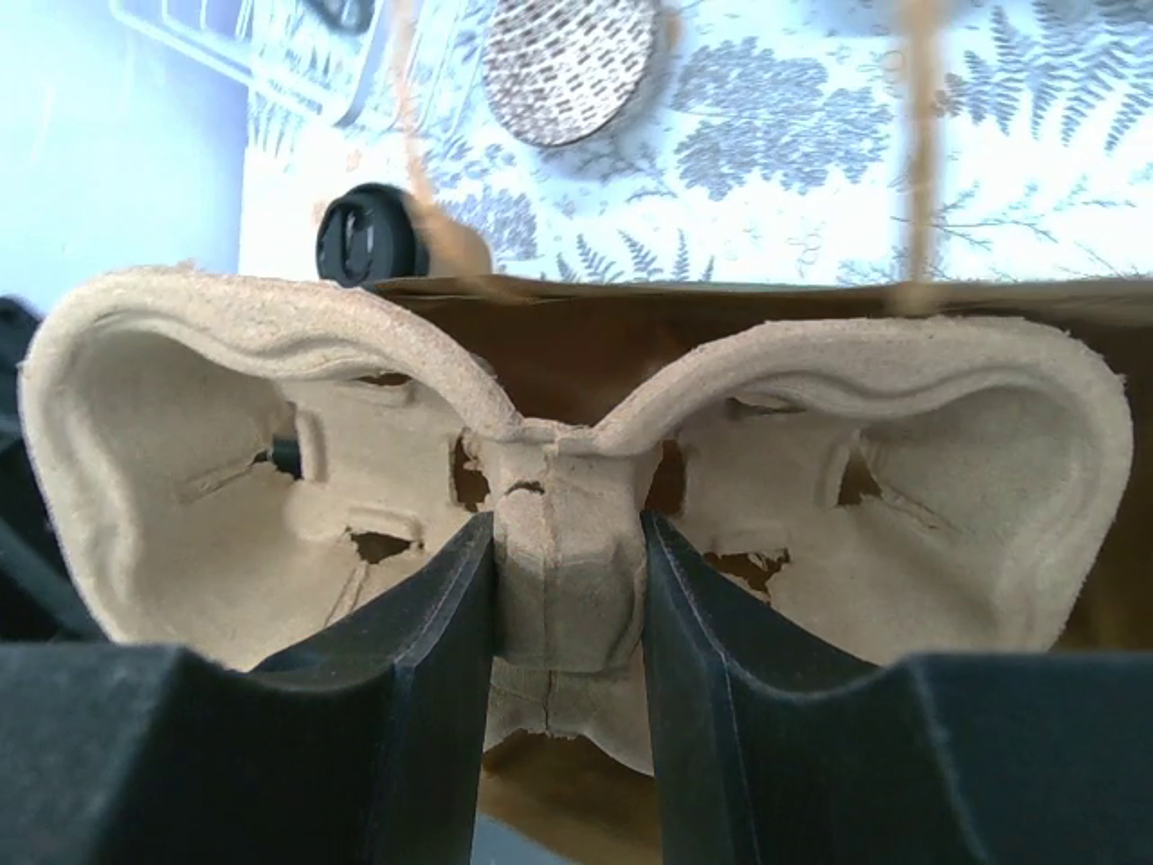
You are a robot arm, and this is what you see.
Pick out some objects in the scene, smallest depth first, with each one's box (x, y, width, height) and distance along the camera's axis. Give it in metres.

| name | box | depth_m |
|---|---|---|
| black-capped bottle | [315, 184, 177, 104] | 0.425 |
| round patterned coaster | [483, 0, 176, 148] | 0.447 |
| clear plastic container | [108, 0, 357, 132] | 0.611 |

